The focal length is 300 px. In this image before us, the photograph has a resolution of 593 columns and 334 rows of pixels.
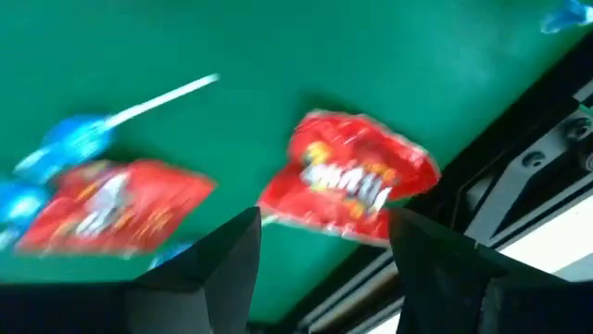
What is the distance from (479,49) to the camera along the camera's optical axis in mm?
131

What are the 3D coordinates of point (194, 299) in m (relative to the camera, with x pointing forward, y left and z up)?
(0.053, 0.019, -0.023)

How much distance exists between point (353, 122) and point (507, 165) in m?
0.081

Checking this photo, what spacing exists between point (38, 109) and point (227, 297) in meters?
0.142

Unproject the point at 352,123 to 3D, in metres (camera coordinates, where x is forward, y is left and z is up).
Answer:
(0.147, -0.025, 0.022)

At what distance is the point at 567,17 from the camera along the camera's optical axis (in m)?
0.118

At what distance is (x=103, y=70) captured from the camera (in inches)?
5.12

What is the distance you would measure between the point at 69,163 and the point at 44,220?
0.107 ft

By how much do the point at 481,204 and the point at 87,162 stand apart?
20.6cm

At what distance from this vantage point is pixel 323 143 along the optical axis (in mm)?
149

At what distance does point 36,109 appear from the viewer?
0.142 meters

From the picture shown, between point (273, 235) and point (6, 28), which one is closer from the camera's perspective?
point (6, 28)

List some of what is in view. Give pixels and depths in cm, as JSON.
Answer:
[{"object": "red packet", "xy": [357, 176], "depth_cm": 15.1}]

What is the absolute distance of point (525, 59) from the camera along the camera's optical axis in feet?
0.441

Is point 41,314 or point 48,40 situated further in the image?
point 48,40

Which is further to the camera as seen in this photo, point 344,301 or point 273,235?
point 344,301

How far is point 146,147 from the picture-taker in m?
0.159

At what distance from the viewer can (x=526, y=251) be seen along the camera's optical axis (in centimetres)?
23.3
